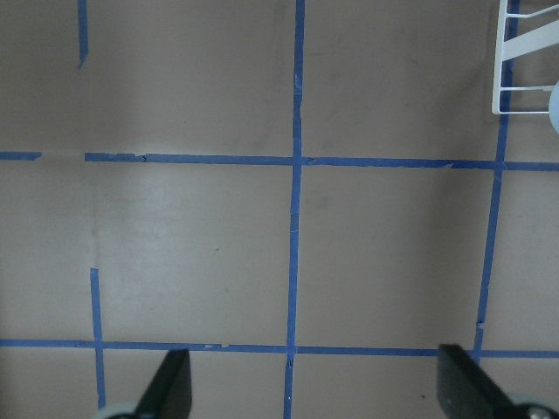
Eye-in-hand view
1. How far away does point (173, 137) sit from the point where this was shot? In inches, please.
around 18.7 in
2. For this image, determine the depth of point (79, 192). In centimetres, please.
around 49.0 cm
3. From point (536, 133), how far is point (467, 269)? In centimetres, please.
around 18.0 cm
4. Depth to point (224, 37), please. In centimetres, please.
around 45.3 cm
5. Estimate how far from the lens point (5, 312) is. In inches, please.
around 20.5 in
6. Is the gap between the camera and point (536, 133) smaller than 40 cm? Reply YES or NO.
NO
